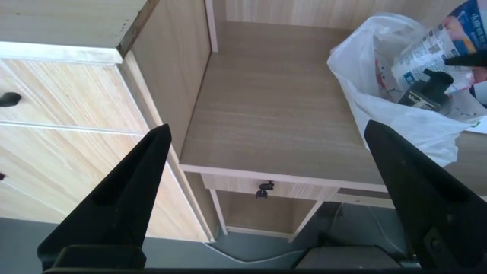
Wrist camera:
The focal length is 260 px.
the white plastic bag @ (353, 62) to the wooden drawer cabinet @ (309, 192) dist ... 29.1 cm
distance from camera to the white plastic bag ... 53.9 cm
